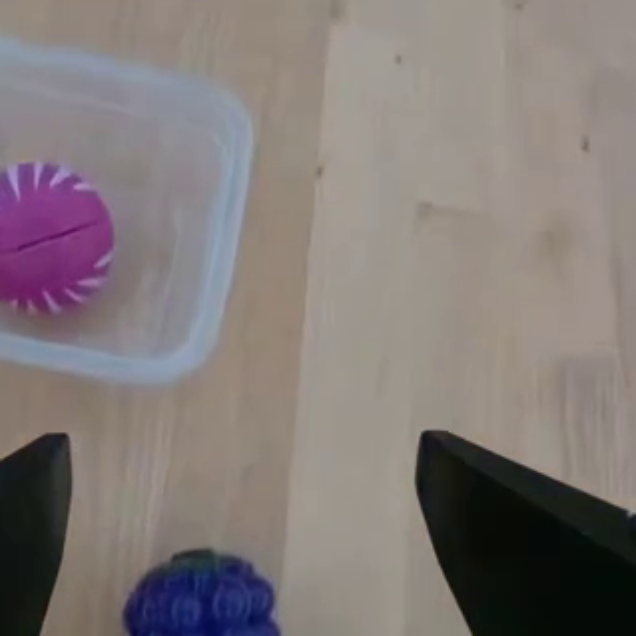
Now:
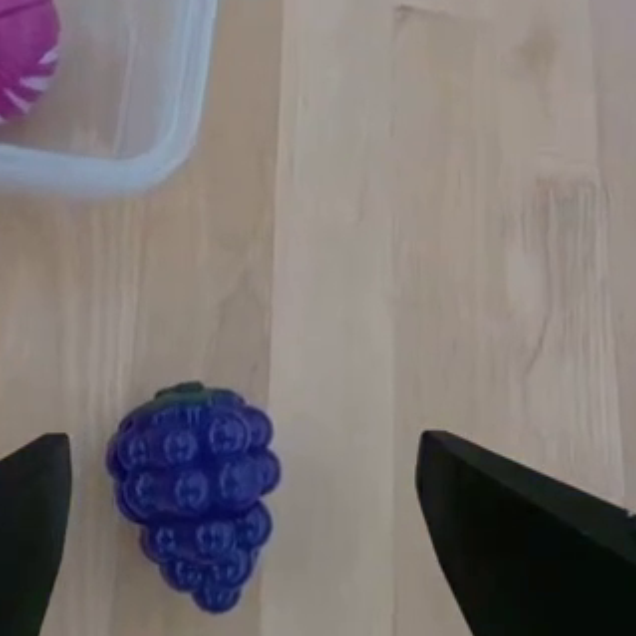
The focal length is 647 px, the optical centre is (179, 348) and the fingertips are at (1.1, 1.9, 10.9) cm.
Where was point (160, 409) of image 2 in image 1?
[172, 574]
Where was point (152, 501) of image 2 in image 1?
out of view
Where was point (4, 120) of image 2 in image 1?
[63, 309]
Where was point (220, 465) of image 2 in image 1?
[221, 631]
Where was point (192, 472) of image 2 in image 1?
out of view
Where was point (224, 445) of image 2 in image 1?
[226, 612]
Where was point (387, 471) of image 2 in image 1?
[399, 613]
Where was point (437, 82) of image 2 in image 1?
[458, 270]
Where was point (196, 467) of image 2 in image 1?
[199, 632]
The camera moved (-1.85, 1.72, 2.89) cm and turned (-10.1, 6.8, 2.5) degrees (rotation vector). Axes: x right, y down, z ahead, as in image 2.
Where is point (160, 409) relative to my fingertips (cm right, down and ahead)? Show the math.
Match in image 1: (172, 574)
Lens distortion: small
Corrected for the turn = (172, 574) rotated by (10.1, -6.8, -2.5) degrees = (104, 455)
Parallax in x = 104 - 160 = -56 px
Pixels from centre = 104 - 179 = -75 px
Depth = (focal length × move right - pixels from centre × move ahead) / parallax = (647 × (-1.85) - (-75) × 2.89) / (-56) = (-1196.95 - (-216.75)) / (-56) = -980.2 / (-56) = 17.5 cm
Right of the camera = (x - centre x) × depth / focal length = (160 - 179) × 17.5 / 647 = -0.5 cm
Down from the camera = (y - centre y) × depth / focal length = (409 - 348) × 17.5 / 647 = 1.6 cm
Offset = (right, down, depth) - fingertips = (-0.5, 1.6, 17.5) - (1.1, 1.9, 10.9) = (-1.6, -0.3, 6.6) cm
Between the fingers? no
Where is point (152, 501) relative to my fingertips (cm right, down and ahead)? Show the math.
Match in image 1: out of view, so can't triangulate
Depth by eye ≈ 17.2 cm
Right of the camera = (x - centre x) × depth / focal length = (152 - 179) × 17.2 / 647 = -0.7 cm
Down from the camera = (y - centre y) × depth / focal length = (501 - 348) × 17.2 / 647 = 4.1 cm
Offset = (right, down, depth) - fingertips = (-0.7, 4.1, 17.2) - (1.1, 1.9, 10.9) = (-1.8, 2.2, 6.3) cm
Between the fingers? no
